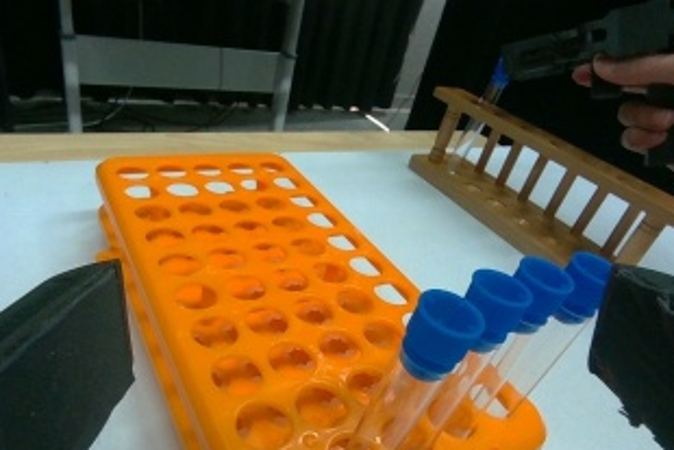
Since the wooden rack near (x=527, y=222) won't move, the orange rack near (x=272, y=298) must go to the right in the image to meet it.
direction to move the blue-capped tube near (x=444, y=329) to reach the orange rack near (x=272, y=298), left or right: left
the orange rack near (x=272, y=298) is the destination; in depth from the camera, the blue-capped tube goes farther
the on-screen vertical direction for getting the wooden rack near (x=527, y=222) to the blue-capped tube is down
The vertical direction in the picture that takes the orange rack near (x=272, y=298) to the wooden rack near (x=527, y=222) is up.
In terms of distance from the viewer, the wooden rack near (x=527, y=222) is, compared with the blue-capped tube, farther.
